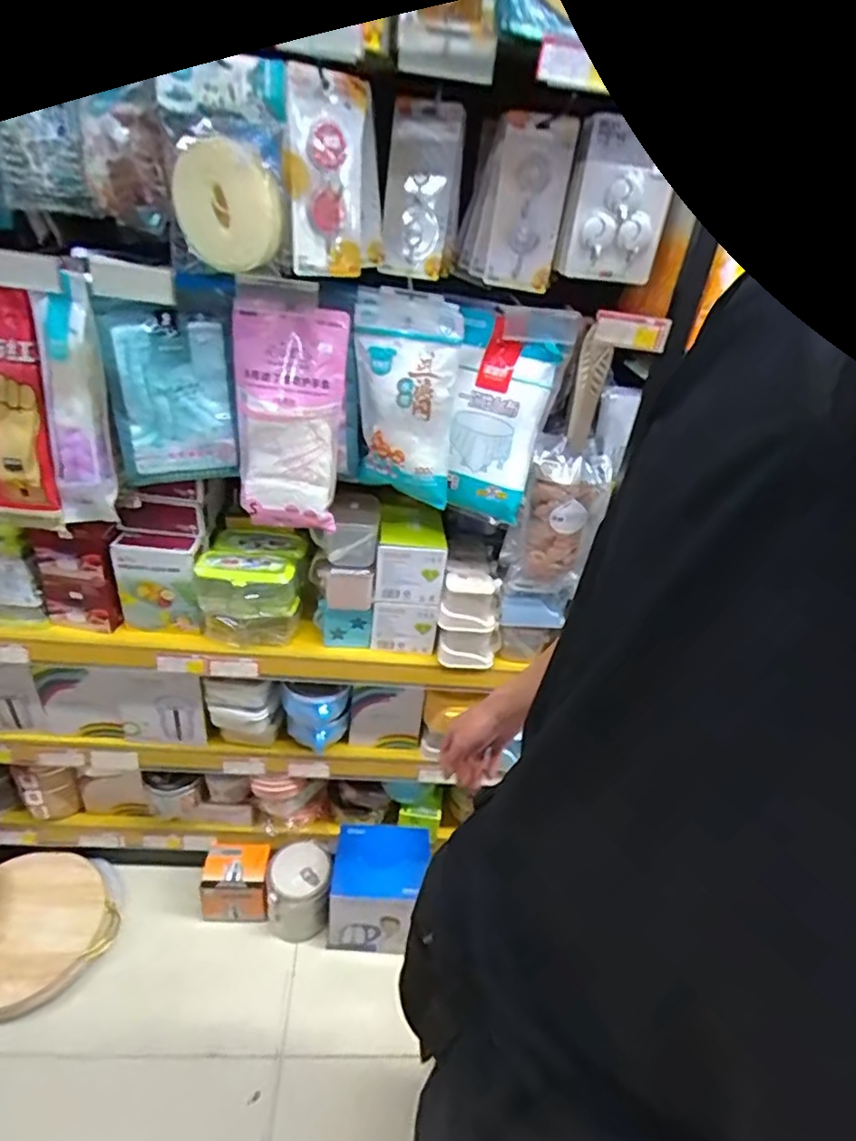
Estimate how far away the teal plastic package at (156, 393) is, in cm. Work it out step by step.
Endpoints: (182, 276), (201, 479)
Real size: about 29.2 cm
Size in pixels = sqrt((201 - 182)^2 + (479 - 276)^2) = 204 px
Focal length: about 610 px
Depth = focal length * real size / size in pixels = 610 * 29.2 / 204 = 87.3 cm
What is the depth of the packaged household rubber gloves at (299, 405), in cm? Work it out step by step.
Endpoints: (295, 282), (278, 526)
Real size: about 36.3 cm
Size in pixels = sqrt((295 - 278)^2 + (526 - 282)^2) = 245 px
Depth = focal length * real size / size in pixels = 610 * 36.3 / 245 = 90.4 cm
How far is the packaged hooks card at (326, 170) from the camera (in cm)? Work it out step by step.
Endpoints: (323, 68), (338, 278)
Real size: about 25.5 cm
Size in pixels = sqrt((338 - 323)^2 + (278 - 68)^2) = 211 px
Depth = focal length * real size / size in pixels = 610 * 25.5 / 211 = 73.7 cm
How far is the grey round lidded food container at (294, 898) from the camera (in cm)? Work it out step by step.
Endpoints: (302, 840), (292, 943)
Real size: about 22.8 cm
Size in pixels = sqrt((302 - 292)^2 + (943 - 840)^2) = 103 px
Depth = focal length * real size / size in pixels = 610 * 22.8 / 103 = 135.0 cm
